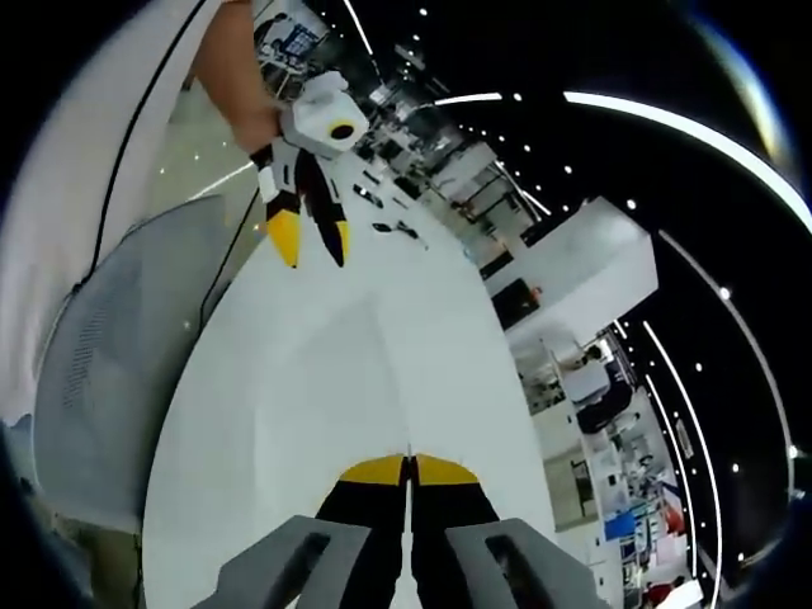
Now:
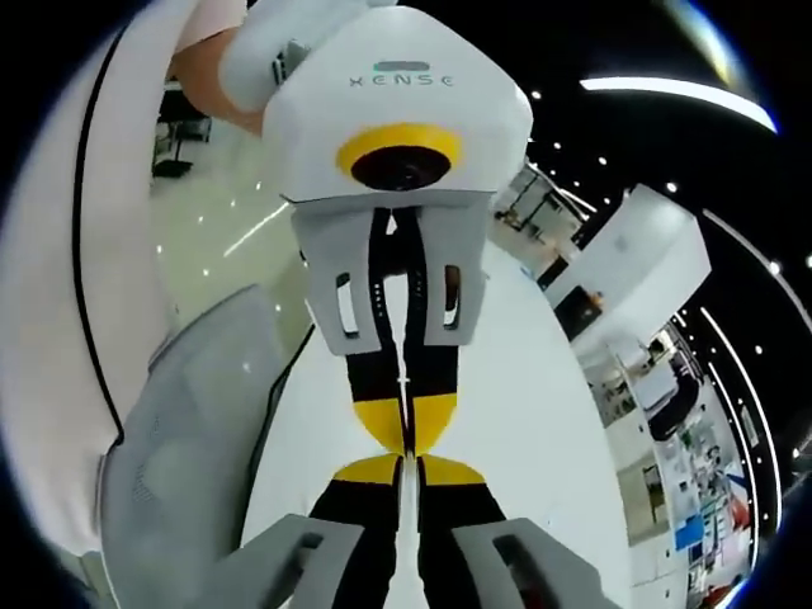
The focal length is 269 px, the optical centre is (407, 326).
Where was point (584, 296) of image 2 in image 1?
[523, 288]
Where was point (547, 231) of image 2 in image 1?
[500, 228]
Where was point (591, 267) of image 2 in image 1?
[536, 263]
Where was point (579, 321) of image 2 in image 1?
[515, 313]
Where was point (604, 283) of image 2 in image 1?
[546, 280]
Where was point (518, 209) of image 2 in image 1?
[475, 203]
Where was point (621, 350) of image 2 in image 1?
[554, 345]
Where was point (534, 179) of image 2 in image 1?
[497, 177]
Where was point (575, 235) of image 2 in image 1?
[525, 232]
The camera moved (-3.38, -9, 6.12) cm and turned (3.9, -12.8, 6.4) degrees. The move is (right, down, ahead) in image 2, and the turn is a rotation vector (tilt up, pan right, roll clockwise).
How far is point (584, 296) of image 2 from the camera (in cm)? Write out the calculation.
In image 1: (523, 288)
Lens distortion: too large to triangulate
Depth ≈ 229.1 cm
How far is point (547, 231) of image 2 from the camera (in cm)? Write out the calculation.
In image 1: (500, 228)
Lens distortion: too large to triangulate
Depth ≈ 508.3 cm
